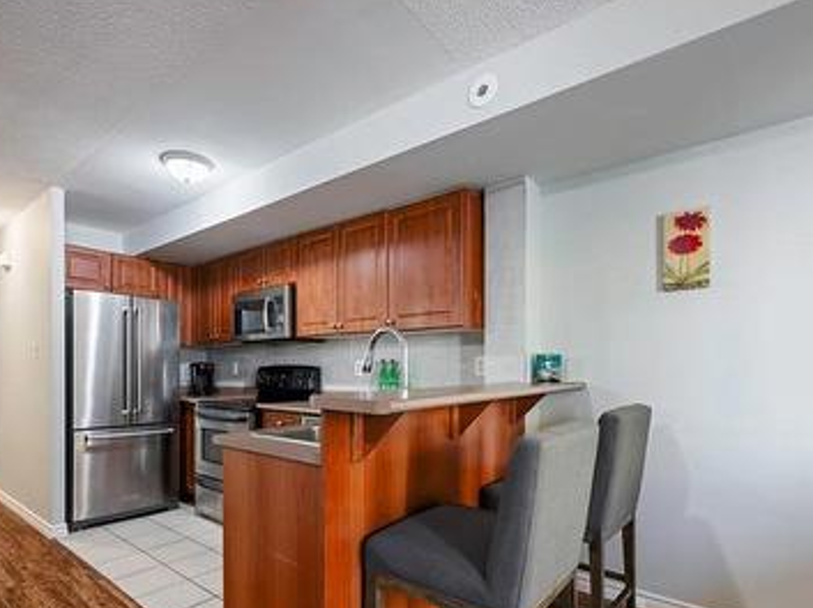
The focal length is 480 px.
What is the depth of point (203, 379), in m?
4.566
